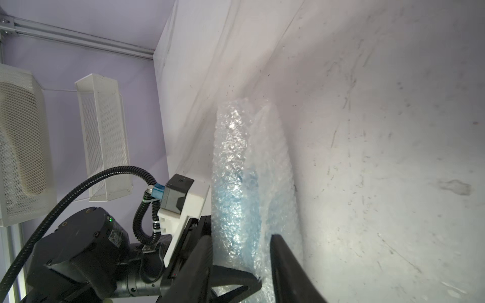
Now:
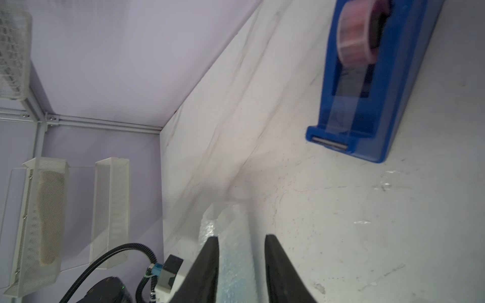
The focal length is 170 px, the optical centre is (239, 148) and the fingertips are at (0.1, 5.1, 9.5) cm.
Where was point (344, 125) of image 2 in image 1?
out of view
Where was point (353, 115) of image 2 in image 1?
out of view
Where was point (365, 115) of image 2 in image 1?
out of view
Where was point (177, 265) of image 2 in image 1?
[186, 184]
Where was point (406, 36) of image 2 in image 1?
out of view
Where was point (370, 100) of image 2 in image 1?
out of view
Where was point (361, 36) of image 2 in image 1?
out of view
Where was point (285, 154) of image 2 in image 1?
out of view
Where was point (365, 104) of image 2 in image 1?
out of view
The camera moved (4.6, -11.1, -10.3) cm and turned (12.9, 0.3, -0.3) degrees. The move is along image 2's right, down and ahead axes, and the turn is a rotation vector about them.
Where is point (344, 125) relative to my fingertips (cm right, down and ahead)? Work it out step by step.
Same point in image 1: out of view, so can't triangulate
Estimated depth ~ 13.8 cm
Right of the camera = (x - centre x) * depth / focal length = (344 - 239) * 13.8 / 170 = 8.5 cm
Down from the camera = (y - centre y) * depth / focal length = (125 - 148) * 13.8 / 170 = -1.9 cm
From the fingertips = (right, down, depth) - fingertips = (8.5, -1.9, 13.8) - (0.1, 5.1, 9.5) = (8.4, -7.0, 4.3) cm
Is that point where the fingertips would close? no
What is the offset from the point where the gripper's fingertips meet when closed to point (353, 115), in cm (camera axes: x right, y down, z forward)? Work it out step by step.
Same point in image 1: out of view, so can't triangulate
Estimated depth ~ 13.5 cm
Right of the camera ~ 9.1 cm
Down from the camera ~ -2.4 cm
From the fingertips = (right, down, depth) - fingertips = (9.1, -2.4, 13.5) - (0.1, 5.1, 9.5) = (9.0, -7.5, 4.0) cm
Is that point where the fingertips would close? no
